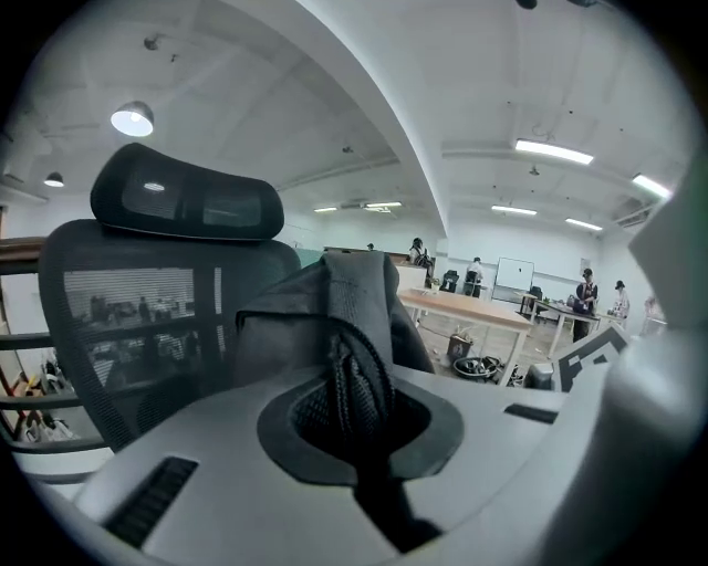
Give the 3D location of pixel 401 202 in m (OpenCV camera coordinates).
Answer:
(1.526, -2.410, 4.864)

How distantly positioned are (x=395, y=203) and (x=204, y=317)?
5.48 meters

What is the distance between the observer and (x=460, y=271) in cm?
472.2

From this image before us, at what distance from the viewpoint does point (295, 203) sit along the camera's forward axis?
6.12m

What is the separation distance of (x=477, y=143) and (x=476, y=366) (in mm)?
3566

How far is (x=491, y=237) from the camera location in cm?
411.4

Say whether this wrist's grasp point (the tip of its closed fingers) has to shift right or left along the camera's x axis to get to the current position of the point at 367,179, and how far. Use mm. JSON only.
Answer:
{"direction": "right", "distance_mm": 422}

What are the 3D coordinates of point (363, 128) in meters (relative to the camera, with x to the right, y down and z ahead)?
(0.203, -2.768, 2.443)

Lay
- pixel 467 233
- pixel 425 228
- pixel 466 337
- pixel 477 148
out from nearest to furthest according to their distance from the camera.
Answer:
pixel 466 337 < pixel 477 148 < pixel 467 233 < pixel 425 228

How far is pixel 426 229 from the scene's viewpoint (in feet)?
17.09

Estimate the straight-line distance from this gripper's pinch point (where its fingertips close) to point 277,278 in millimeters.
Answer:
326

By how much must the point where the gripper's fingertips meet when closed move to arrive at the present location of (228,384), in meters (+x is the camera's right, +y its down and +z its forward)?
(-0.245, 0.148, 0.135)

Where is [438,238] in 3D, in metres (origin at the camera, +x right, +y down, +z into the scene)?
(2.818, -1.351, 5.025)

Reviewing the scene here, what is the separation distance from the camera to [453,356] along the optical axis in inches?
62.39

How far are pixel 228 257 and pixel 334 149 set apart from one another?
4.11 m

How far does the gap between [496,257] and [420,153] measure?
434.9 cm

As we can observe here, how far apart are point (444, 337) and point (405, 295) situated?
176.2 cm

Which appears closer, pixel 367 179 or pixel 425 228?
pixel 367 179

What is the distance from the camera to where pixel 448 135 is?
2.15 metres

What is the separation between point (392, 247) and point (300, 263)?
5653 mm

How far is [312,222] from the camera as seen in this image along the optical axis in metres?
6.64

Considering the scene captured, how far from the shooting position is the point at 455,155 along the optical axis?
8.351ft

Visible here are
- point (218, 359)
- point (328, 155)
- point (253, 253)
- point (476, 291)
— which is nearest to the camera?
point (218, 359)

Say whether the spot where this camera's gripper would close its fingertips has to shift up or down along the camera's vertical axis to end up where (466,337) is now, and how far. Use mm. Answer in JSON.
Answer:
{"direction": "down", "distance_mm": 598}

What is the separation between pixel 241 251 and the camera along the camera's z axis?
1.010 ft

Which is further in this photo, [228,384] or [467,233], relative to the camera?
[467,233]

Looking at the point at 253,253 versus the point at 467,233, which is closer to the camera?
the point at 253,253
